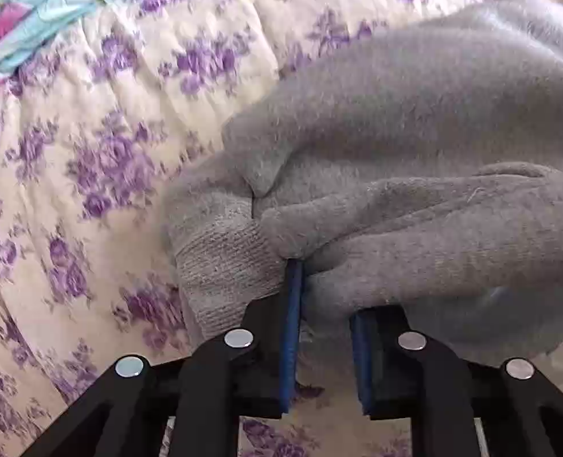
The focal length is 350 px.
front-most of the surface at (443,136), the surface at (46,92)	The surface at (443,136).
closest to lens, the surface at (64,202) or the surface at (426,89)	The surface at (426,89).
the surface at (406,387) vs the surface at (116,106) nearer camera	The surface at (406,387).
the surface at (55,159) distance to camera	0.232 metres.
